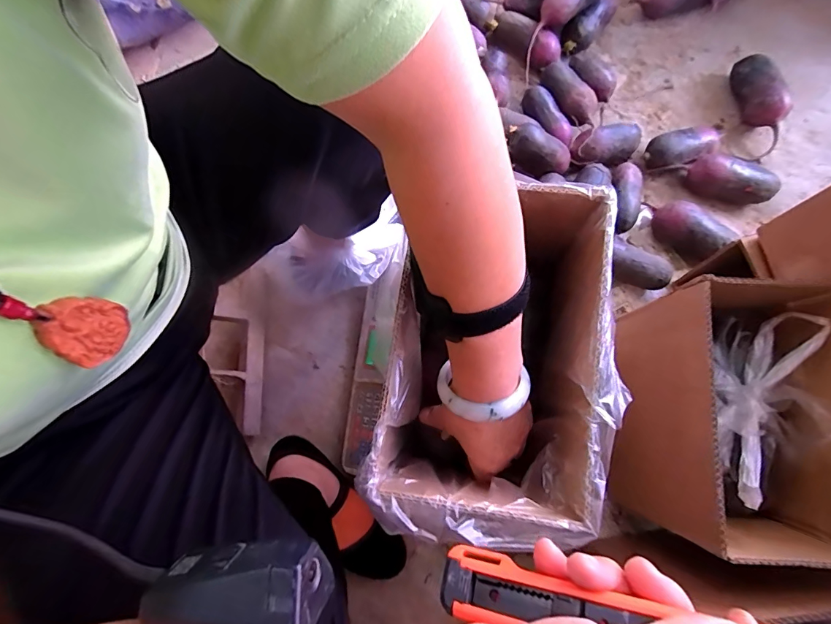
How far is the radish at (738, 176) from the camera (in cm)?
68.3
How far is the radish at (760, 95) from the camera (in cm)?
71.1
